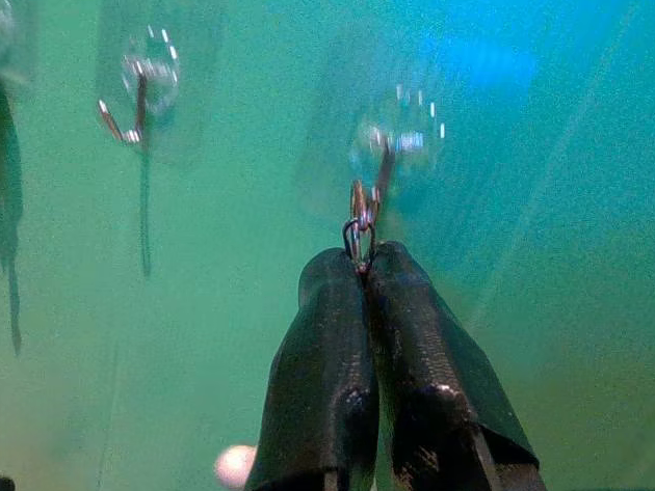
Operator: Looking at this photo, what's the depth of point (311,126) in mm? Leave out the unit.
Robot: 125
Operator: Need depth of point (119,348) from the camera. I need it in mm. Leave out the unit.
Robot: 193
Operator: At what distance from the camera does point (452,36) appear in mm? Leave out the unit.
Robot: 106
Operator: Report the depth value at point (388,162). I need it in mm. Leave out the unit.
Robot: 118
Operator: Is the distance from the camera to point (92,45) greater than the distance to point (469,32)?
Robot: yes
